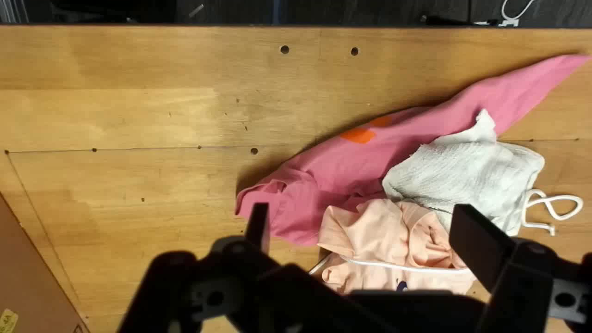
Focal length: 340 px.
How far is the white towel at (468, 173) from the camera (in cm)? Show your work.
Real size ~ 13.2 cm
Opposite edges: (441, 222), (493, 130)
Size in pixels = sqrt((493 - 441)**2 + (222 - 130)**2) = 106 px
Depth = focal length * real size / size in pixels = 340 * 13.2 / 106 = 42.3 cm
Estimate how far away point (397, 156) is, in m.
0.447
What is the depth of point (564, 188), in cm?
51.0
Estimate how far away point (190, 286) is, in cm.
9.9
